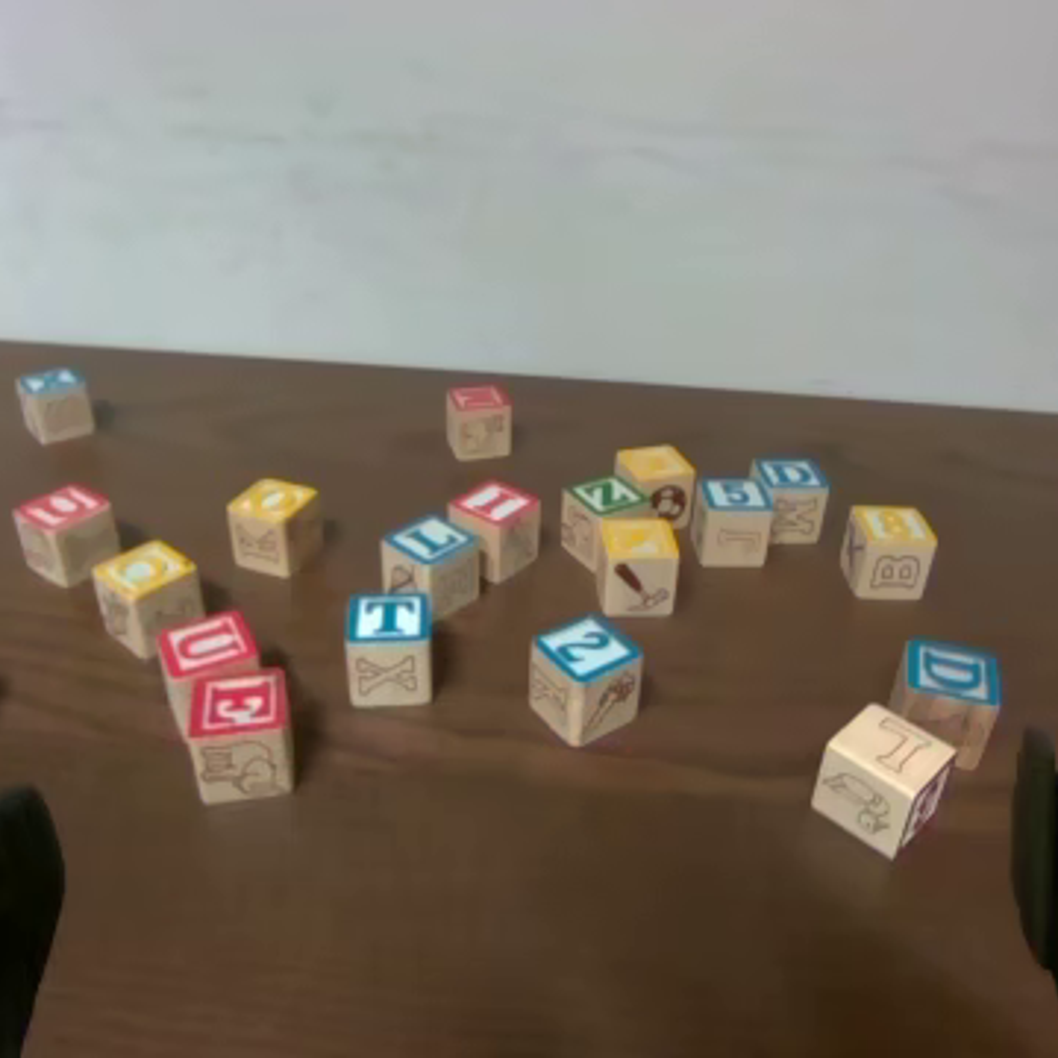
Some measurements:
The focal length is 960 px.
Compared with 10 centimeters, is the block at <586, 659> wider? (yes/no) no
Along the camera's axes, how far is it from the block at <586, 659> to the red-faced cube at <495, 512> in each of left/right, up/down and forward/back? 3.5 centimeters to the left, 5.2 centimeters up and 8.2 centimeters forward
